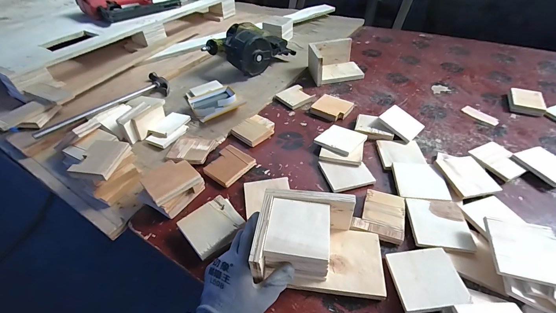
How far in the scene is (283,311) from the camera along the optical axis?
1.296ft

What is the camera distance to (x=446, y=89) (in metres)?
0.784

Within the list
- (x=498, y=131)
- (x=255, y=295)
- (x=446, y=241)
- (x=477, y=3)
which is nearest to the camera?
(x=255, y=295)

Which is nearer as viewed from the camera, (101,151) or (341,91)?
(101,151)

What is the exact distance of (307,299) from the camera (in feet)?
1.331

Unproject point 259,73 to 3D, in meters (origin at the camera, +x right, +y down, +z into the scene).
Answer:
(-0.059, -0.269, 0.883)

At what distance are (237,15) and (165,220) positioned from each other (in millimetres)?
1068

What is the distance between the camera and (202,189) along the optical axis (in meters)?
0.561

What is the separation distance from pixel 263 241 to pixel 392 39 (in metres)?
1.000

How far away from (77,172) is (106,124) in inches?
7.82

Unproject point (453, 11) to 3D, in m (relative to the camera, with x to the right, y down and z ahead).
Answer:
(1.125, -0.929, 1.745)

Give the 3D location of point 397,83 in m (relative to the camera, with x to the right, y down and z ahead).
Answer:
(0.359, -0.221, 0.822)

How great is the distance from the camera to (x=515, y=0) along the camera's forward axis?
5.068 feet

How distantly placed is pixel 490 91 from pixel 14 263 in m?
1.716

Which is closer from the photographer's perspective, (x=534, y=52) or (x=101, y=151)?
(x=101, y=151)

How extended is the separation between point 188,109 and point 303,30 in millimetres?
686

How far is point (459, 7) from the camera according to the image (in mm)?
1725

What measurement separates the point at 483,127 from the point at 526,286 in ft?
1.340

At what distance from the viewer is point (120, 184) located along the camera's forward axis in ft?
1.798

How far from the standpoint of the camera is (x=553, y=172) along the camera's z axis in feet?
1.743

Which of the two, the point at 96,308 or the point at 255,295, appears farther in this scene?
the point at 96,308

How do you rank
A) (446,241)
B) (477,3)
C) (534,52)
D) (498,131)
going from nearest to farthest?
1. (446,241)
2. (498,131)
3. (534,52)
4. (477,3)

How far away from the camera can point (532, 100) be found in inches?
27.14
